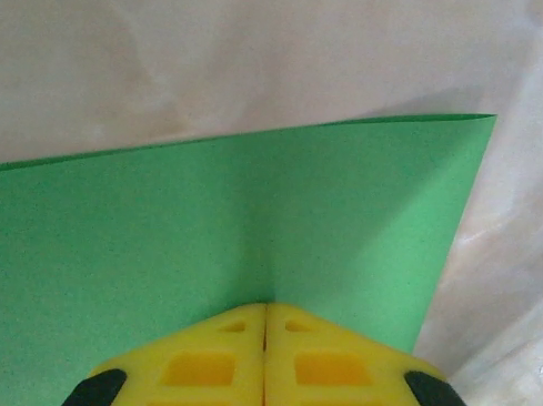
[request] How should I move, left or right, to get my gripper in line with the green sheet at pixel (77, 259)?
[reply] Left
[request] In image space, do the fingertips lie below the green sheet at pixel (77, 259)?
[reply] Yes
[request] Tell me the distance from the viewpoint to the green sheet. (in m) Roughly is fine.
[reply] About 0.07 m
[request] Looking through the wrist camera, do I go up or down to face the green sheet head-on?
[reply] Up
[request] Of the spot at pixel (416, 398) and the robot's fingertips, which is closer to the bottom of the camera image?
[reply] The spot at pixel (416, 398)
